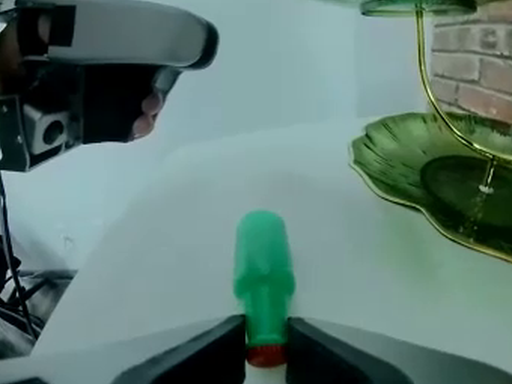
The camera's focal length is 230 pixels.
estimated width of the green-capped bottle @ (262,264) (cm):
3
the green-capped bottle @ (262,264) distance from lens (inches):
5
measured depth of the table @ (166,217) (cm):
24
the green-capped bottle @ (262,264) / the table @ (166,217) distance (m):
0.16
